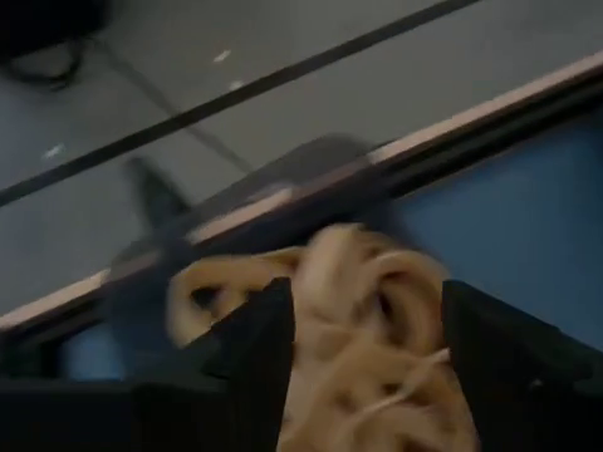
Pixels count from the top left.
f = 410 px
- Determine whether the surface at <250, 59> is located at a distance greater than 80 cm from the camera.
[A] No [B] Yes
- [B] Yes
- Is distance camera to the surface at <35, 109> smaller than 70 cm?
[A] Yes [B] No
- [B] No
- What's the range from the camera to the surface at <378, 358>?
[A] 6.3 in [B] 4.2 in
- [A] 6.3 in
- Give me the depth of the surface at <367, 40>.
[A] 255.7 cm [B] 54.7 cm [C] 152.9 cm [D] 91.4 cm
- [C] 152.9 cm
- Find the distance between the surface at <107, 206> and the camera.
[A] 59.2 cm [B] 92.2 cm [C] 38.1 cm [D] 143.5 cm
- [D] 143.5 cm
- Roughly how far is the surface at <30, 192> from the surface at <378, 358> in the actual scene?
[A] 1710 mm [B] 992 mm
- [A] 1710 mm
